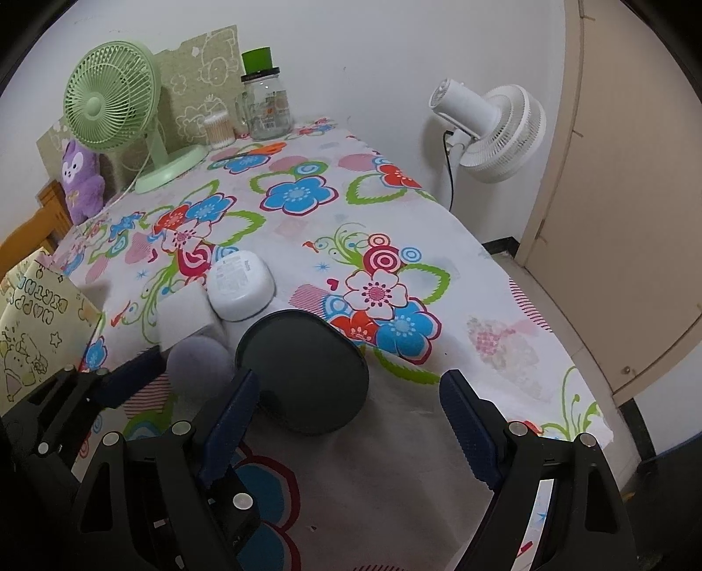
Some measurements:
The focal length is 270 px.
what is distance of point (141,218) to the camera
Answer in meters. Answer in a sentence.

It's about 0.297 meters away.

Relative to point (456,411), how far back does point (574,236) sit? Answer in meters. Answer in a sentence.

Point (574,236) is farther by 0.680 meters.

Tell me the distance from the viewpoint to point (185,414). Answer in meters. Tell me briefly.

0.127 meters or so.

How far is point (479,451) from me, looking through this camera? Answer in meters. Tell me briefly.

Approximately 0.070 meters.

Find the distance between point (132,326) and the camera. Answer in meters. Tell me briefly.

Around 0.172 meters.

For this image, determine the depth of point (443,308). Answer in meters. Tell me briefly.

Roughly 0.163 meters from the viewpoint.

Kindly provide the distance between point (132,326) and point (141,218). Answer in meters. Tell me briefly.

Somewhere around 0.225 meters.

